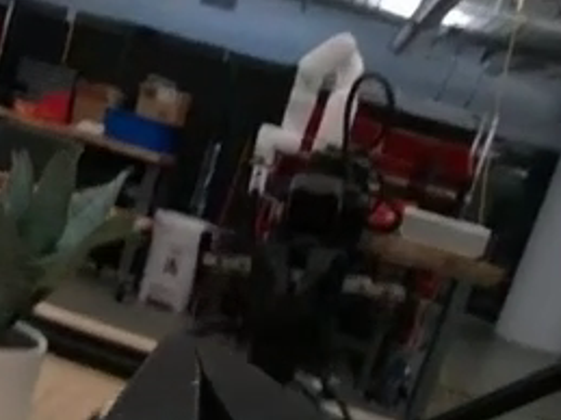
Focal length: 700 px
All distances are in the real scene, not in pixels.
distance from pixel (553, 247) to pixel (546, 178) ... 0.52 m
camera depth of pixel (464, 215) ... 3.98 m
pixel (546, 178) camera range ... 5.72 m
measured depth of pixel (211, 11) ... 5.26 m
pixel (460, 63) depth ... 5.67 m
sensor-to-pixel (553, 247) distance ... 5.62 m
